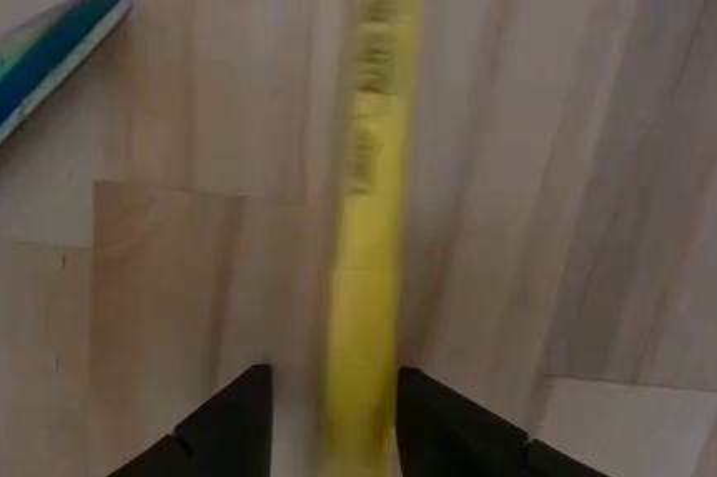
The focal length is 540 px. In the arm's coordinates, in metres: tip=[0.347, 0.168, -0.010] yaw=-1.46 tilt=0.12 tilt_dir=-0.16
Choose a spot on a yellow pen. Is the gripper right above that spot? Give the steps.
Yellow pen: at (361, 285)
Spot straight below the gripper: (344, 397)
Offset right in the picture ≈ 0.003 m
Offset up in the picture ≈ 0.025 m
Picture right, in the arm's axes = (cos(yaw), sin(yaw)) = (cos(-1.46), sin(-1.46)) = (0.111, -0.994)
Picture up, in the arm's axes = (-sin(yaw), cos(yaw)) = (0.994, 0.111)
Move = offset right × picture right + offset up × picture up = 0.003 × (0.111, -0.994) + 0.025 × (0.994, 0.111) = (0.025, 0.000) m
Target = tip + move = (0.347, 0.168) + (0.025, 0.000) = (0.372, 0.168) m
Distance to move = √(0.025² + 0.000²) = 0.025 m
Lined up (within 0.02 m)? 0.025 ≥ 0.02, so no
